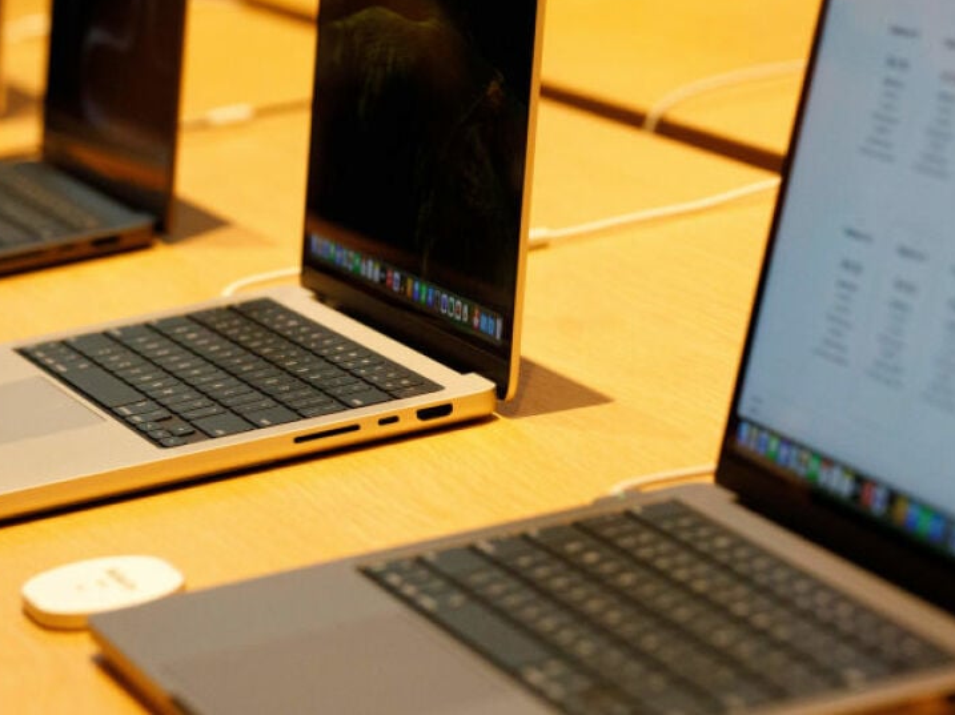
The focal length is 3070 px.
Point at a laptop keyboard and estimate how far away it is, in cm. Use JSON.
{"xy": [224, 370], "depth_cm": 117.4}
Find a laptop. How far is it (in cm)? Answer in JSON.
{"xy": [362, 224], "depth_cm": 121.3}
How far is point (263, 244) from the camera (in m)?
1.367
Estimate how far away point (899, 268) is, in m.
0.979
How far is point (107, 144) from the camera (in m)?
1.415
